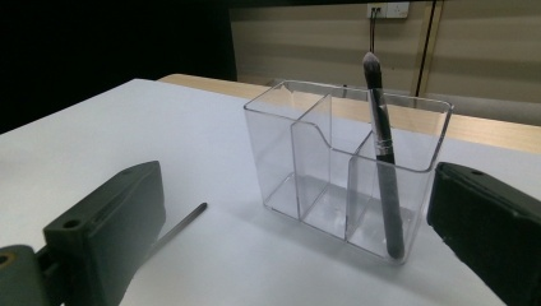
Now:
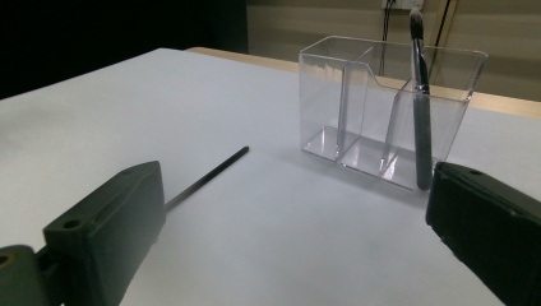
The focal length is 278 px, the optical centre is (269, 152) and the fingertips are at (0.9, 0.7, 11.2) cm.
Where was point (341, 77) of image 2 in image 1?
[290, 135]
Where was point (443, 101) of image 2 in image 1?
[401, 170]
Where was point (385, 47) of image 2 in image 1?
[346, 92]
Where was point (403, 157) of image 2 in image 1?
[373, 210]
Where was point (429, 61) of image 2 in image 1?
[392, 109]
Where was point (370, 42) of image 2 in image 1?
[329, 88]
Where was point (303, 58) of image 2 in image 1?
[247, 114]
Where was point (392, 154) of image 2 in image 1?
[359, 213]
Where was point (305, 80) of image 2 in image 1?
[255, 135]
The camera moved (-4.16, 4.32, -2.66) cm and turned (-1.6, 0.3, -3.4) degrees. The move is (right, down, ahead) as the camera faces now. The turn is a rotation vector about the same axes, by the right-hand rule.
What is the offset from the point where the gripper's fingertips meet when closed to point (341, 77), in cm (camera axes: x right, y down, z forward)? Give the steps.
In image 1: (290, 135)
Lens distortion: small
With the camera's turn undone = (290, 135) rotated by (1.6, -0.3, 3.4) degrees = (290, 128)
Disparity in x = 290 − 341 = -51 px
Pixels from centre = 290 − 269 = 21 px
Depth = (focal length × move right − pixels from centre × move ahead) / disparity = (278 × (-4.16) − 21 × (-2.66)) / (-51) = (-1156.48 − (-55.86)) / (-51) = -1100.62 / (-51) = 21.6 cm
Right of the camera = (x − centre x) × depth / focal length = (341 − 269) × 21.6 / 278 = 5.6 cm
Down from the camera = (y − centre y) × depth / focal length = (77 − 152) × 21.6 / 278 = -5.8 cm
From the fingertips = (right, down, depth) − fingertips = (5.6, -5.8, 21.6) − (0.9, 0.7, 11.2) = (4.7, -6.5, 10.4) cm
Between the fingers? no
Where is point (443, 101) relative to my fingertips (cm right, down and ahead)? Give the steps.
In image 1: (401, 170)
Lens distortion: small
With the camera's turn undone = (401, 170) rotated by (1.6, -0.3, 3.4) degrees = (398, 170)
Disparity in y = 170 − 101 = 69 px
Pixels from centre = 170 − 152 = 18 px
Depth = (focal length × move down − pixels from centre × move ahead) / disparity = (278 × 4.32 − 18 × (-2.66)) / 69 = (1200.96 − (-47.88)) / 69 = 1248.84 / 69 = 18.1 cm
Right of the camera = (x − centre x) × depth / focal length = (443 − 269) × 18.1 / 278 = 11.3 cm
Down from the camera = (y − centre y) × depth / focal length = (101 − 152) × 18.1 / 278 = -3.3 cm
From the fingertips = (right, down, depth) − fingertips = (11.3, -3.3, 18.1) − (0.9, 0.7, 11.2) = (10.4, -4.0, 6.9) cm
Between the fingers? no
